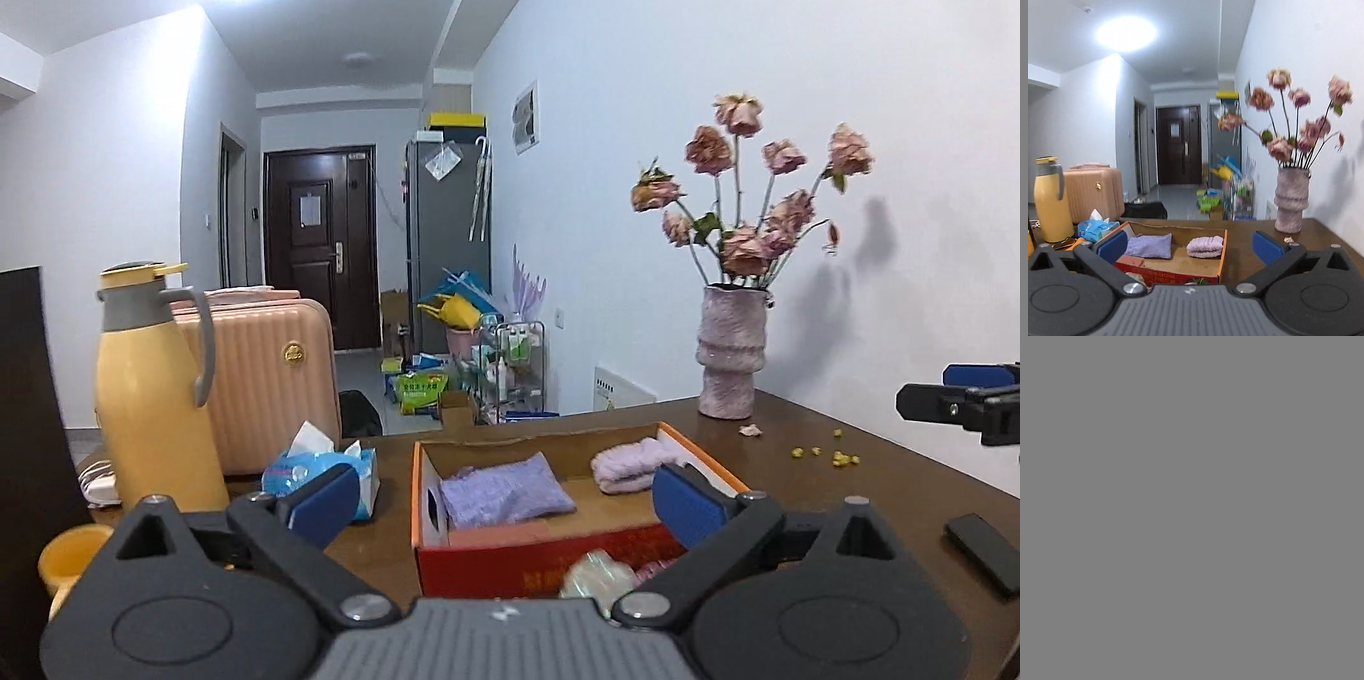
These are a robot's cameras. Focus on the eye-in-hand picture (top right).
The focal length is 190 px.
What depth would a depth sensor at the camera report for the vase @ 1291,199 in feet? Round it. Roughly 2 feet from the viewpoint.
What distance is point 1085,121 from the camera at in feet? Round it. Estimated at 9 feet.
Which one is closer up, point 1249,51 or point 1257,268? Looks like point 1257,268.
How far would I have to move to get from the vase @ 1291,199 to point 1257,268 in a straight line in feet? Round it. That's roughly 1 foot.
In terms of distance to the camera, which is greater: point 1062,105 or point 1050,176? Looks like point 1062,105.
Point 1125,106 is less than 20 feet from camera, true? Yep
